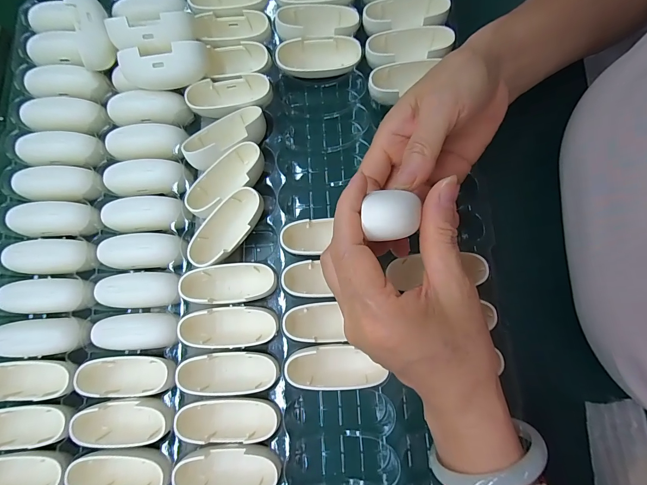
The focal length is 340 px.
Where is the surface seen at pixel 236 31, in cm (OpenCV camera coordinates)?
(-7.8, -18.8, 30.0)

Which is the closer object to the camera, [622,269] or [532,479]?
[532,479]

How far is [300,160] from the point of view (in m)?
0.287

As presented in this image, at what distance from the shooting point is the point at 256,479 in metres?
0.226

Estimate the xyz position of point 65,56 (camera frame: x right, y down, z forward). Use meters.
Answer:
(-0.227, -0.164, 0.295)

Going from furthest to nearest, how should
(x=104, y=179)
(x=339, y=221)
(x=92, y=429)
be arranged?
(x=104, y=179), (x=92, y=429), (x=339, y=221)

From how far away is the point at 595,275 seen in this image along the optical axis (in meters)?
0.217

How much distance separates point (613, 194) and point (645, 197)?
0.019 m

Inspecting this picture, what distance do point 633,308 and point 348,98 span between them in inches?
9.85

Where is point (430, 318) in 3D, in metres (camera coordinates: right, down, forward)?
(0.049, 0.035, 0.154)

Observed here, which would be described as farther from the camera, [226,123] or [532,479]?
[226,123]

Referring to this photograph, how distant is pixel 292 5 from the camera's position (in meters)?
0.282

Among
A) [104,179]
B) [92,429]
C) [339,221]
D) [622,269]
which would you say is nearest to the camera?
[339,221]

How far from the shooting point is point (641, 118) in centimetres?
19.3

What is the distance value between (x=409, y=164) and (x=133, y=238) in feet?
0.697

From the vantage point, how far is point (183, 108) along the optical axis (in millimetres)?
287

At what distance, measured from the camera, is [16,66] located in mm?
294

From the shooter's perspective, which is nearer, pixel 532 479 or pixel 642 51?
pixel 532 479

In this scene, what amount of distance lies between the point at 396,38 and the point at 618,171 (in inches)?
7.41

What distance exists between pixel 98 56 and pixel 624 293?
1.363ft

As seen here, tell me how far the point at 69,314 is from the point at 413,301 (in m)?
0.272

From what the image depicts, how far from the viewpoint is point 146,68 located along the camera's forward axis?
0.849ft

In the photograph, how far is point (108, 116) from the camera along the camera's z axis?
28.7 centimetres
